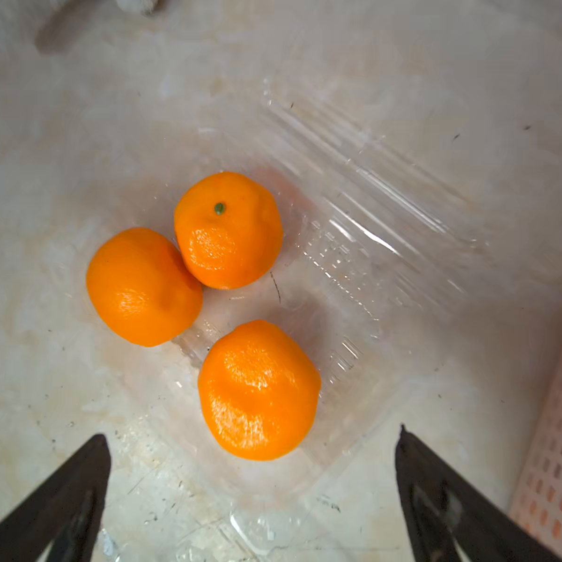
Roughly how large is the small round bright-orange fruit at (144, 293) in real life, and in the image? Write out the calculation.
Physical span: about 7.5 cm
Endpoints: (109, 240), (174, 337)
Span in the image = sqrt((174 - 109)^2 + (337 - 240)^2) = 117 px
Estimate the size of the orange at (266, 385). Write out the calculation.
Physical span: about 6.9 cm
Endpoints: (209, 429), (306, 356)
Span in the image = sqrt((306 - 209)^2 + (429 - 356)^2) = 121 px
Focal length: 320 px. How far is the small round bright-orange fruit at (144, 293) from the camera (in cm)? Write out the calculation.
Depth = focal length * physical span / span in the image = 320 * 7.5 / 117 = 20.5 cm
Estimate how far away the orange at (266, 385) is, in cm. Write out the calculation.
Depth = focal length * physical span / span in the image = 320 * 6.9 / 121 = 18.2 cm
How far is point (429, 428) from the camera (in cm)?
20.6
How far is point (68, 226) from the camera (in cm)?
28.9
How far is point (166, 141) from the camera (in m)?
0.288
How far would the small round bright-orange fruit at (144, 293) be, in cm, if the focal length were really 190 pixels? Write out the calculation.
Depth = focal length * physical span / span in the image = 190 * 7.5 / 117 = 12.2 cm
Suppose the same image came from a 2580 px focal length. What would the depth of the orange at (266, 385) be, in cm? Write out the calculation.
Depth = focal length * physical span / span in the image = 2580 * 6.9 / 121 = 147.1 cm
